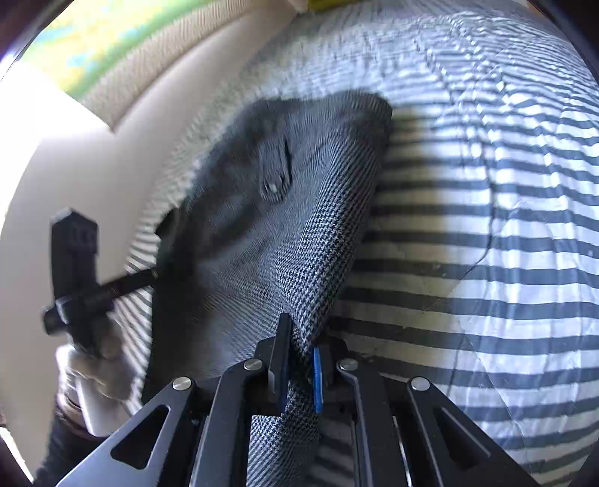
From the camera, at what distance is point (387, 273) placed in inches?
5.45

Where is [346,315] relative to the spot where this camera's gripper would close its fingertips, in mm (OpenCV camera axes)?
(29, 2, 15)

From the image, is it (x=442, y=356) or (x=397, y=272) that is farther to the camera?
(x=397, y=272)

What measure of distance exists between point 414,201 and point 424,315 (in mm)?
76

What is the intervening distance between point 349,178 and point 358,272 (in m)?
0.062

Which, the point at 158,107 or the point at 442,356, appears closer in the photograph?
the point at 442,356

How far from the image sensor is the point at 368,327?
0.132m

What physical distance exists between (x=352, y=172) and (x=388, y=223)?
4.5cm

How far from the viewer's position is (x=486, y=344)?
8.5 centimetres

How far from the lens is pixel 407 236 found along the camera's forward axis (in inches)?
5.44

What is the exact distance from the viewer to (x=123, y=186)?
0.494 meters

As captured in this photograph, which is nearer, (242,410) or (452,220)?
(242,410)

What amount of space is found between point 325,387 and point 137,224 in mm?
696

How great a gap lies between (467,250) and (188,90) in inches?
34.95

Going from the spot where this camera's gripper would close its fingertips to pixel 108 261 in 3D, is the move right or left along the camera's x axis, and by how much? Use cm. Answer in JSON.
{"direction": "left", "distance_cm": 53.1}

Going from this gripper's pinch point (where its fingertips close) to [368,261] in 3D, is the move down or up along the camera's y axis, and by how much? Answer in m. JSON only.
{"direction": "up", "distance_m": 0.033}

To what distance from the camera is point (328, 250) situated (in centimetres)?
11.7

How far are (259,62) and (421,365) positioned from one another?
2.906ft

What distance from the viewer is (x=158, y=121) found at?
53.7 cm

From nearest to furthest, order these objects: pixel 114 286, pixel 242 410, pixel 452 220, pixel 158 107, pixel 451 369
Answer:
pixel 242 410, pixel 451 369, pixel 452 220, pixel 114 286, pixel 158 107

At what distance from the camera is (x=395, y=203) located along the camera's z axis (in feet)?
0.493

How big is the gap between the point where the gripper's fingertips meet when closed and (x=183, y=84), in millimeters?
856

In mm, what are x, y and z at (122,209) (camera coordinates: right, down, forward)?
(-497, -129, 505)

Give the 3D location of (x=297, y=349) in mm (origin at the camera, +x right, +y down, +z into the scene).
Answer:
(-1, 44, 102)

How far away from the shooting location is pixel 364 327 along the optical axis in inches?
5.29

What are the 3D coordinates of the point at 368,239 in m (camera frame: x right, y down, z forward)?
(0.048, -0.011, 0.153)

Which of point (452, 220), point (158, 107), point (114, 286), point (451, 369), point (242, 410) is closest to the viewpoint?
point (242, 410)
